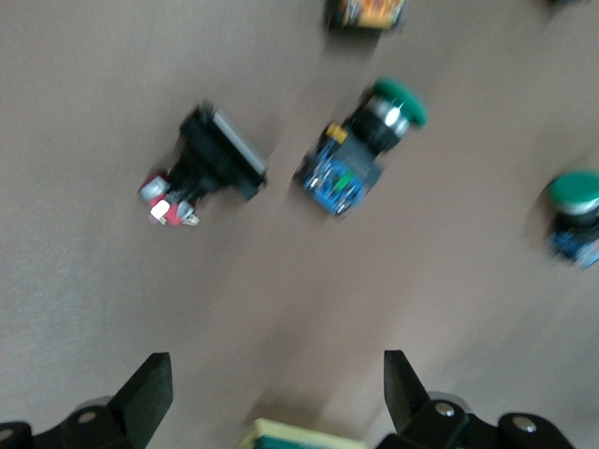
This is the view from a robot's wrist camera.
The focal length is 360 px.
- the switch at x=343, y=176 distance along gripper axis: 4.7 centimeters
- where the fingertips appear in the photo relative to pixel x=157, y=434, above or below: Above
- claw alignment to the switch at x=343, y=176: Right: 3.4 centimeters and up: 8.2 centimeters
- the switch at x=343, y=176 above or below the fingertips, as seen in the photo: Above
